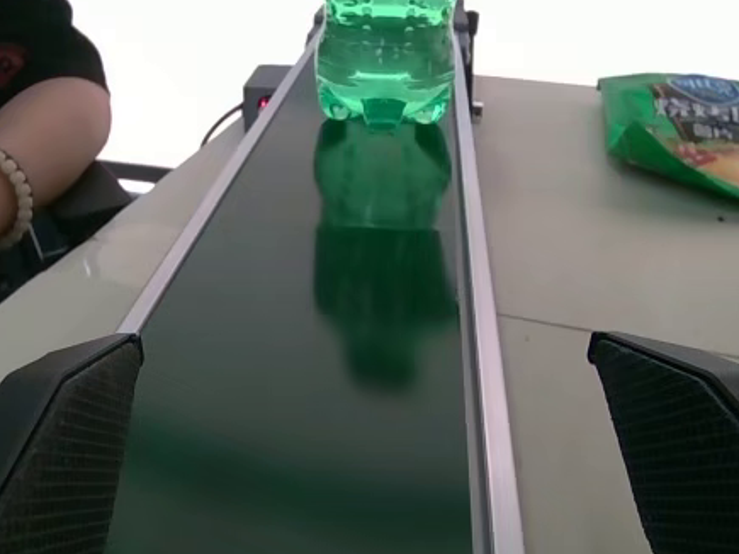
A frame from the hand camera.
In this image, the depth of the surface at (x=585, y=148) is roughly 18 in.
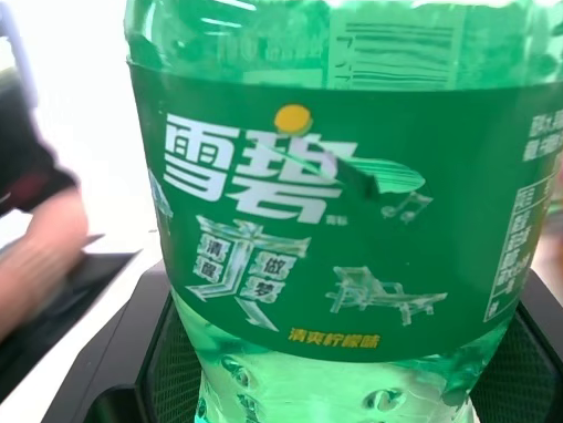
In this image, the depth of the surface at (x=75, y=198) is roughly 26 in.
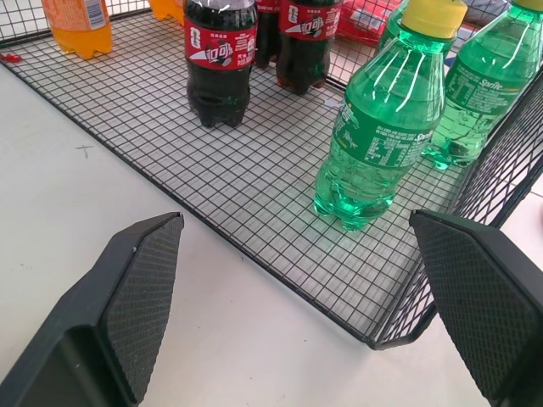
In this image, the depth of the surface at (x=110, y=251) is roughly 3 in.
